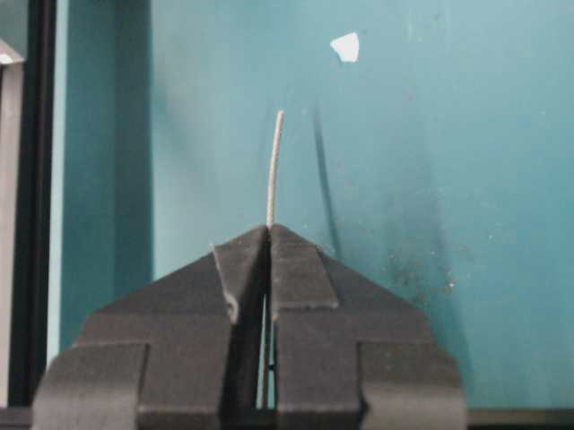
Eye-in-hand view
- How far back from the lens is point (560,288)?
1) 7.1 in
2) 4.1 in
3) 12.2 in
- 1)
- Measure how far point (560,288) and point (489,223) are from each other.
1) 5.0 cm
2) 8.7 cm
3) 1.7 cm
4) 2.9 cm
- 4)
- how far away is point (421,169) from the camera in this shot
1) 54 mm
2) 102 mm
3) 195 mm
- 3)
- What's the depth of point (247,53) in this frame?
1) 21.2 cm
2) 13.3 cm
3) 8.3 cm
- 1)
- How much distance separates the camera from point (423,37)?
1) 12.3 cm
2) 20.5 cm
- 2)
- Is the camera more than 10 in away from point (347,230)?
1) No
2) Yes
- 1)
